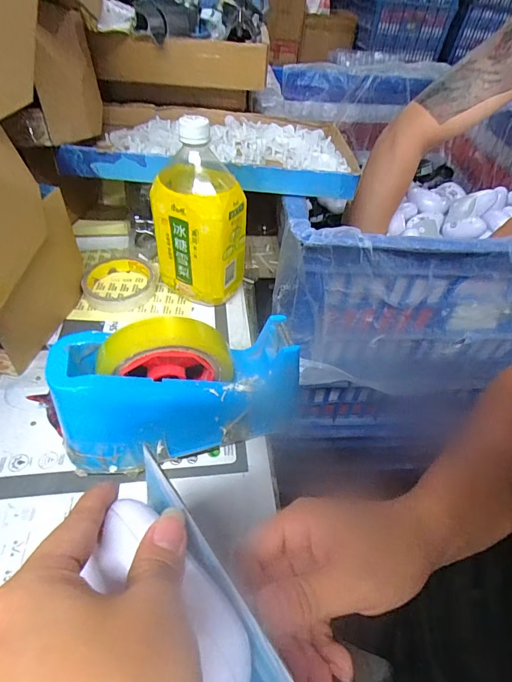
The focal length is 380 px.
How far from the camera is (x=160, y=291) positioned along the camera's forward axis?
0.497 m

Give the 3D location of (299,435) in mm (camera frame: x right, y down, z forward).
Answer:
(84, 182, 732)

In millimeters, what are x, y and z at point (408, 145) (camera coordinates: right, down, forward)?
(243, -311, 610)

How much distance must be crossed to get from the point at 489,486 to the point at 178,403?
0.230 metres

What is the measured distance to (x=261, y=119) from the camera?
0.589m

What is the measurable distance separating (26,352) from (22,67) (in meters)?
0.258

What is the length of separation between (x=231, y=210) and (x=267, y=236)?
22.1cm

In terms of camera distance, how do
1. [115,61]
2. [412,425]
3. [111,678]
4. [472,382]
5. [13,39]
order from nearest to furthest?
[111,678] → [13,39] → [115,61] → [472,382] → [412,425]

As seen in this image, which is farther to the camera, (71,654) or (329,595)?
(329,595)

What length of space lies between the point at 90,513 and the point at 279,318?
0.658 ft

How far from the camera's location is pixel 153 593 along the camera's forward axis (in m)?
0.128

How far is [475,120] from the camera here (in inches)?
22.86

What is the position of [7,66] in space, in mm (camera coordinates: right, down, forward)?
(-214, -236, 328)

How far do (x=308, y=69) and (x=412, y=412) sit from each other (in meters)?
0.861

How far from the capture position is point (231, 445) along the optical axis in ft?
1.156

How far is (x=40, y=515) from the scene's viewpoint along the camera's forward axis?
0.300m

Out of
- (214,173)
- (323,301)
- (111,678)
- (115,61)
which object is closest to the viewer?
(111,678)

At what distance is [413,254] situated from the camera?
443 mm

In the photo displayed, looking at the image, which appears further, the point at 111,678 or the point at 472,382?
the point at 472,382

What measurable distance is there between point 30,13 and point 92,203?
288mm

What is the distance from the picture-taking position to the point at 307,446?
2.470ft

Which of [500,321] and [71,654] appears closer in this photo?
[71,654]

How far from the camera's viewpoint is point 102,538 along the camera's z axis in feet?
0.609
